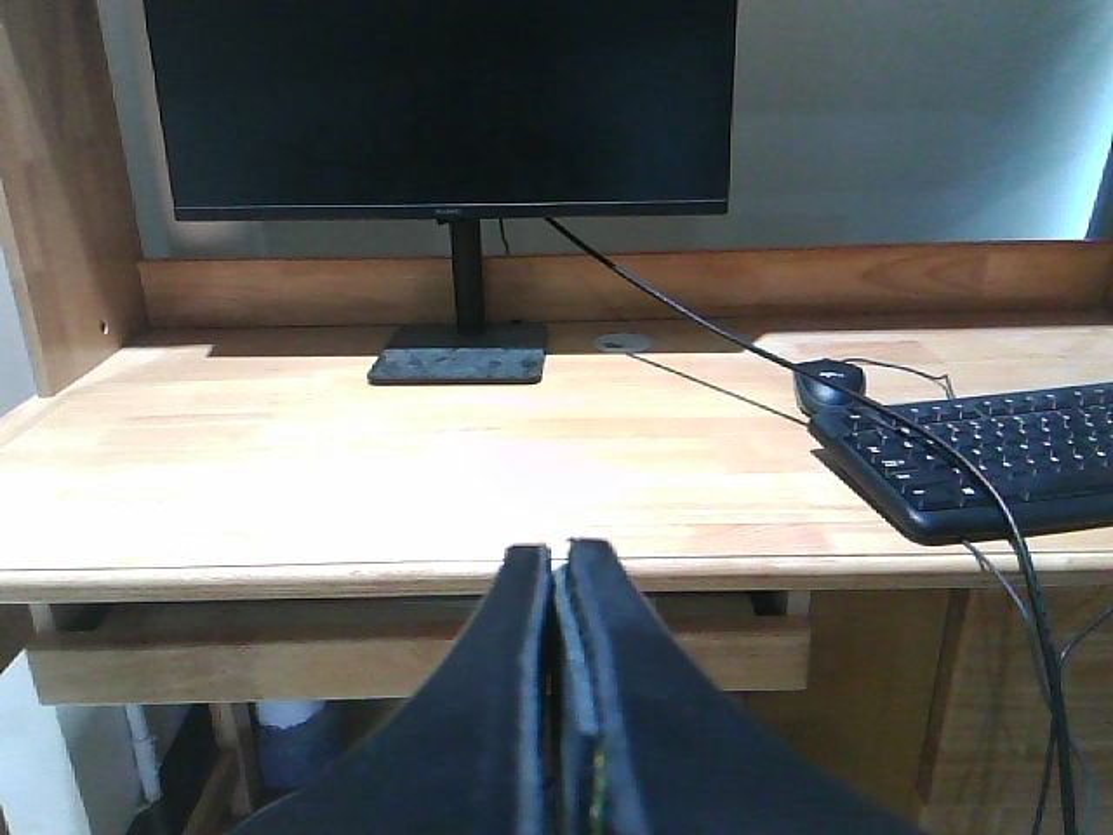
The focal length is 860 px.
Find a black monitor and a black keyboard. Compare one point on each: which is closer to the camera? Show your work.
Black monitor: at (437, 105), depth ≈ 80.3 cm
Black keyboard: at (992, 458), depth ≈ 61.4 cm
Compare the depths: 61.4 < 80.3
Closer: black keyboard
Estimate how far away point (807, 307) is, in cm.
103.9
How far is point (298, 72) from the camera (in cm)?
79.0
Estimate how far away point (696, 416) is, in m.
0.763
